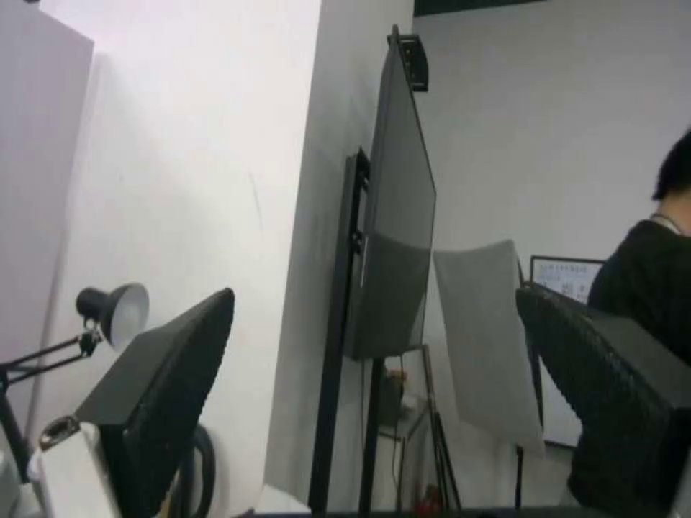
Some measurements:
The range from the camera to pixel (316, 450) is 36.2 in.
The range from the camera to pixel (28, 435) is 43.7 in.
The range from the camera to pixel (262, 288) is 34.8 in.
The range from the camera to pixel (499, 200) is 105.1 in.
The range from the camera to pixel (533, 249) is 99.7 in.
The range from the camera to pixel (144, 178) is 41.8 in.
